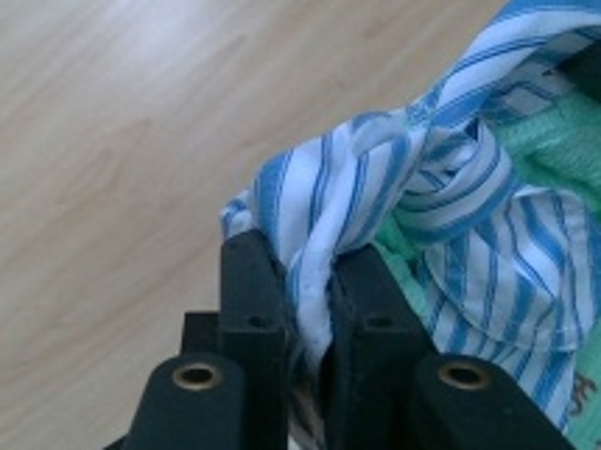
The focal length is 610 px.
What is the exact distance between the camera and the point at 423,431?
6.8 cm

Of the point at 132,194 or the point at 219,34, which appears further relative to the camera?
the point at 219,34

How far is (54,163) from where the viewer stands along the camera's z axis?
11.04 inches

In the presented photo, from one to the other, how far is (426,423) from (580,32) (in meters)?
0.075

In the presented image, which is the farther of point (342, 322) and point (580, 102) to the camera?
point (580, 102)

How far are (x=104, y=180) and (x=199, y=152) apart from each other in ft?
0.151

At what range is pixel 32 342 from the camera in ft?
0.763

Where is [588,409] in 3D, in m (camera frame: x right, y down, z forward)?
(0.092, 0.060, 0.205)

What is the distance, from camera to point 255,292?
8.4cm

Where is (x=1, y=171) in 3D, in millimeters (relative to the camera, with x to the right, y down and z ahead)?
(-145, -26, 279)

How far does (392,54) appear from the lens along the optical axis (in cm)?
30.9

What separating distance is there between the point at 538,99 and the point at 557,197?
20 mm

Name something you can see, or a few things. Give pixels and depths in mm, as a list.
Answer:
- blue-and-white striped cloth strip (459,208): 104 mm

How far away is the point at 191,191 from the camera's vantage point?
269mm

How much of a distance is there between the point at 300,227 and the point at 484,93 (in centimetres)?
3.8

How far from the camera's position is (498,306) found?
0.391 feet

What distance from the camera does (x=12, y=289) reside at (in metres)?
0.245

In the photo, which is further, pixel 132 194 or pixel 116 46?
pixel 116 46
